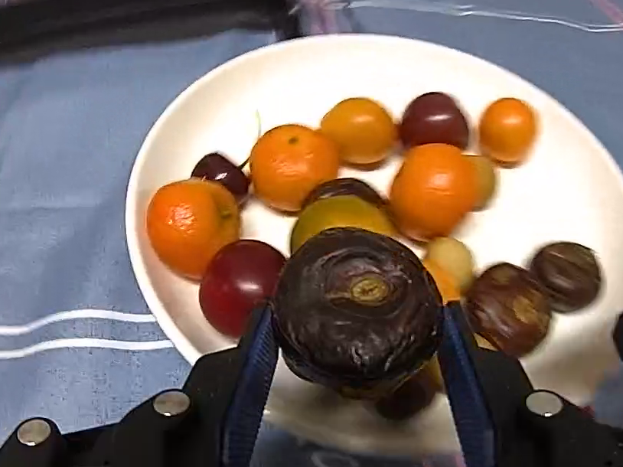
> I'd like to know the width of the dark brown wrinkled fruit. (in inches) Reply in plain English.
In reality, the dark brown wrinkled fruit is 1.6 in wide.
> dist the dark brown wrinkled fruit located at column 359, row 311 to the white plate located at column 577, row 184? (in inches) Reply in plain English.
Straight-line distance, the dark brown wrinkled fruit to the white plate: 7.7 in.
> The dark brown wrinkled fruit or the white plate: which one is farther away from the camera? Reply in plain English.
As for the dark brown wrinkled fruit and the white plate, the farther away is the white plate.
